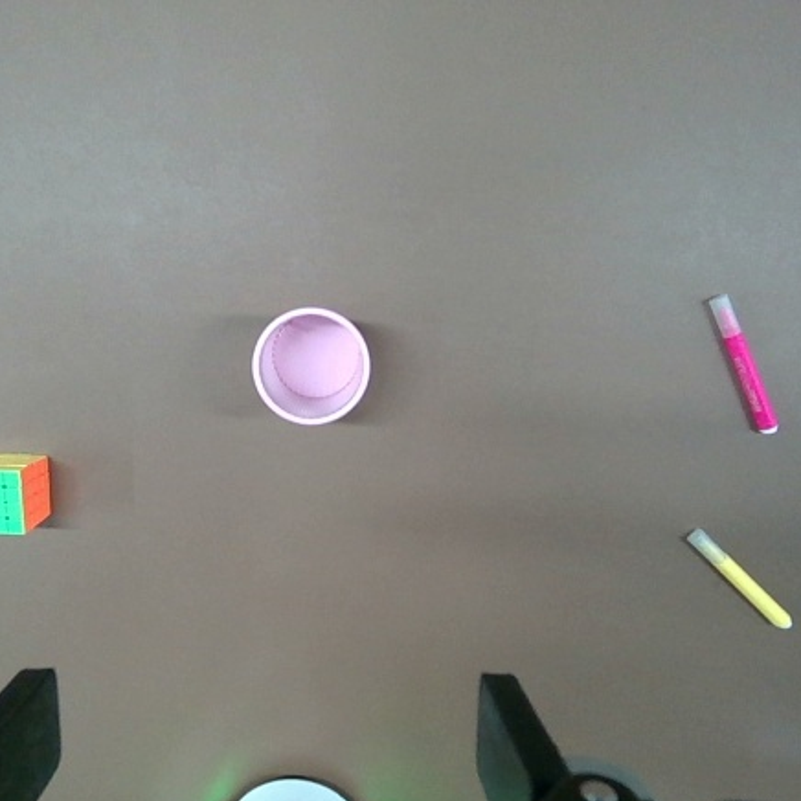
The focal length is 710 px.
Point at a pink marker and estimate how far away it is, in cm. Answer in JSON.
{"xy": [722, 311], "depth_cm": 61.2}
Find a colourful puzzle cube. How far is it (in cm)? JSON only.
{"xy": [4, 487], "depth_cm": 62.3}
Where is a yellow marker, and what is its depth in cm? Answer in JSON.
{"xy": [699, 537], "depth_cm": 65.8}
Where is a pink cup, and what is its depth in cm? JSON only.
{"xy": [311, 362], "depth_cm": 63.8}
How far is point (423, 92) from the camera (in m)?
0.589
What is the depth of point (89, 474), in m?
0.678
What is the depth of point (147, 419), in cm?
66.3
